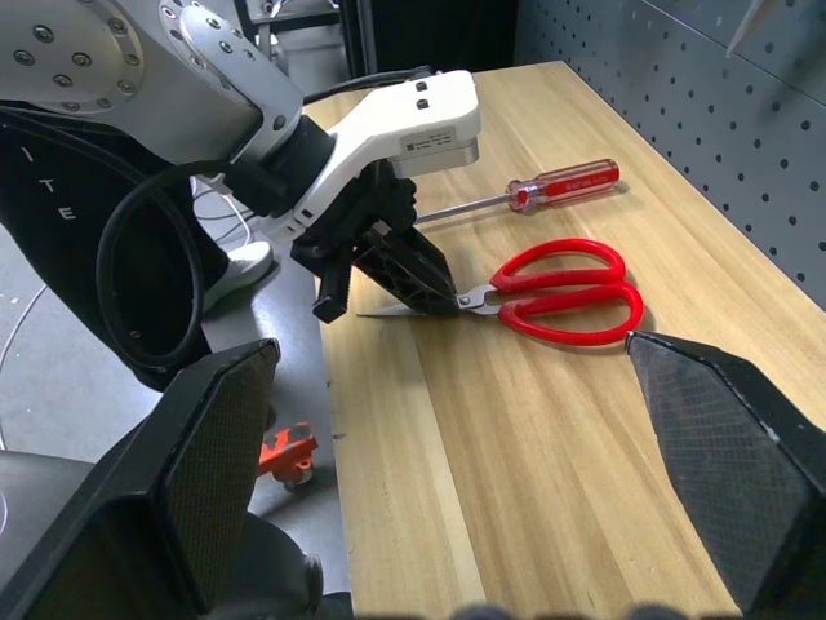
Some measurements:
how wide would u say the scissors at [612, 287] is roughly 0.095 metres
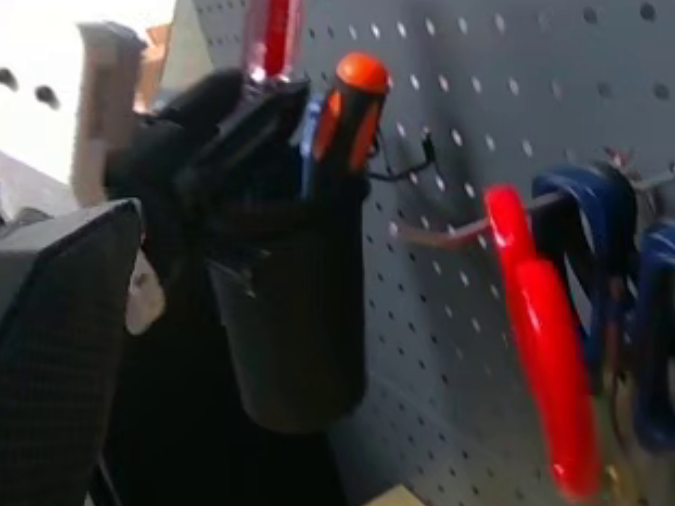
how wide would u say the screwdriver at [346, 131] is roughly 0.024 metres
